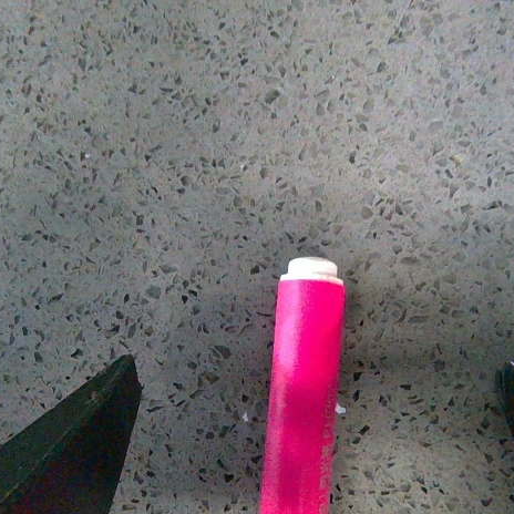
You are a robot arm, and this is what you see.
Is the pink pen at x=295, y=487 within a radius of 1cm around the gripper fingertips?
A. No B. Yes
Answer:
A.
